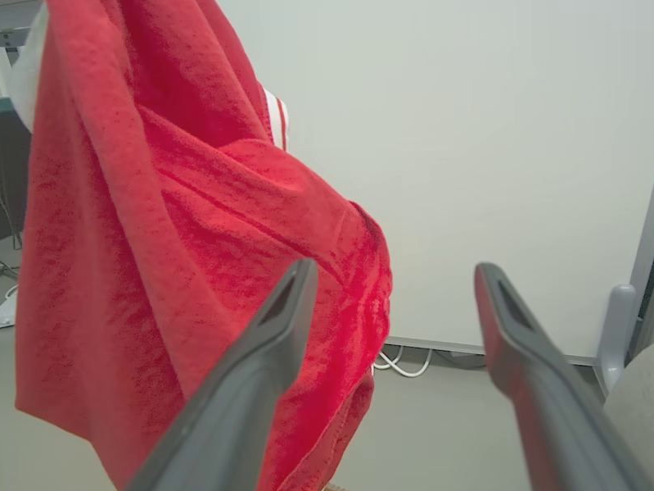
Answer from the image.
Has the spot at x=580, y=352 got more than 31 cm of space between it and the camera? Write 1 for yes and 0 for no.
1
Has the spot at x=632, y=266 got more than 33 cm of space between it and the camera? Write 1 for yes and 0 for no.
1
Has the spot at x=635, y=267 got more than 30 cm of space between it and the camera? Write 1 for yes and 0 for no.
1
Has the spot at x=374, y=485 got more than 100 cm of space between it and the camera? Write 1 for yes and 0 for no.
0
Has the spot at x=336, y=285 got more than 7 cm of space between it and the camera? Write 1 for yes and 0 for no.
1
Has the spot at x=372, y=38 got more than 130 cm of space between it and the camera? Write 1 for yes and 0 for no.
0
